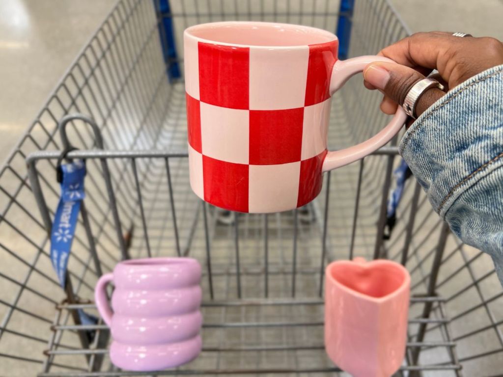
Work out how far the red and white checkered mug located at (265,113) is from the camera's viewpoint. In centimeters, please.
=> 36.8 cm
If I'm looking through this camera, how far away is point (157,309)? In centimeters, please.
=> 51.5 cm
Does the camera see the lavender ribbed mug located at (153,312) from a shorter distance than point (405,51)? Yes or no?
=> no
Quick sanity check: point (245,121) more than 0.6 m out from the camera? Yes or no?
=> no
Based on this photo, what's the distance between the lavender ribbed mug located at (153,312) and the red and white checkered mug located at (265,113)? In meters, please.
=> 0.230 m
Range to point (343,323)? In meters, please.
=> 0.494 m
